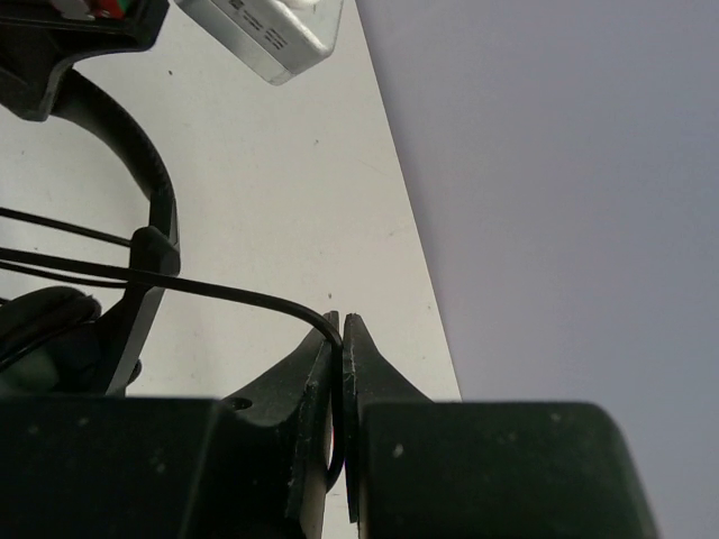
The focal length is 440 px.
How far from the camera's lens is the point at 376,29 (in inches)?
27.42

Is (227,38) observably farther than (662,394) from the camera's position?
No

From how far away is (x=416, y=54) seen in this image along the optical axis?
25.98 inches

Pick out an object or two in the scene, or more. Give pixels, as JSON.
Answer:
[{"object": "thin black cord", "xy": [225, 294]}]

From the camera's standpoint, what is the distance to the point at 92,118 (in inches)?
7.65

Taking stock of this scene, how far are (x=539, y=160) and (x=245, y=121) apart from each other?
374 mm

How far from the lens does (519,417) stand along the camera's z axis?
34mm

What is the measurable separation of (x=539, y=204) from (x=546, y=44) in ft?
0.65

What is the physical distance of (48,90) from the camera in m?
0.18

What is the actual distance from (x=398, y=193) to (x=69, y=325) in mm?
573

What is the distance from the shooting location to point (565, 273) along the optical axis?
22.76 inches

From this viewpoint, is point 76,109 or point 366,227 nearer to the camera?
point 76,109

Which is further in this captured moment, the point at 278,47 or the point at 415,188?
the point at 415,188

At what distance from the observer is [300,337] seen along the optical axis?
1.691 feet

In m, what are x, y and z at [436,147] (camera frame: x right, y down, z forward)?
(0.116, -0.196, 0.668)

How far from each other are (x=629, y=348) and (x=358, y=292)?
0.35 metres

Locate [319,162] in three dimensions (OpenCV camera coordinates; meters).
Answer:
(-0.054, -0.152, 0.586)

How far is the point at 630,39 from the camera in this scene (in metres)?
0.48
